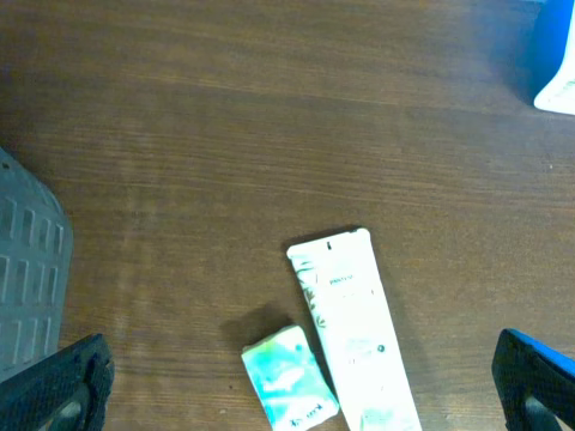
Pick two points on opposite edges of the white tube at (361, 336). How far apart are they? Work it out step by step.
Physical size ≈ 6.1 cm
Endpoints: (323, 346), (393, 328)
Size in pixels = √((393 − 323)² + (346 − 328)²) = 72 px
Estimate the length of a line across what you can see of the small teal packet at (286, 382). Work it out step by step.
Physical size ≈ 5.0 cm
Endpoints: (259, 396), (317, 368)
Size in pixels = √((317 − 259)² + (396 − 368)²) = 64 px
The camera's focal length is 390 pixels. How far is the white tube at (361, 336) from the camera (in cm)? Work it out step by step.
Distance from the camera = focal length × physical size ÷ size in pixels = 390 × 6.1 ÷ 72 = 33.0 cm
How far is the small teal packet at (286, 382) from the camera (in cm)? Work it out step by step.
Distance from the camera = focal length × physical size ÷ size in pixels = 390 × 5.0 ÷ 64 = 30.5 cm
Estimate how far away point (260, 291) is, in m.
0.344
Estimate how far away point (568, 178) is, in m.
0.401
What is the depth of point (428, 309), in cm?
35.5
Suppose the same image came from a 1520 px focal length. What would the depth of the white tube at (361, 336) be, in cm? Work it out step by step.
Distance from the camera = focal length × physical size ÷ size in pixels = 1520 × 6.1 ÷ 72 = 128.8 cm
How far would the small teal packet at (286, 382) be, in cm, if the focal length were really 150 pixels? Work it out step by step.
Distance from the camera = focal length × physical size ÷ size in pixels = 150 × 5.0 ÷ 64 = 11.7 cm
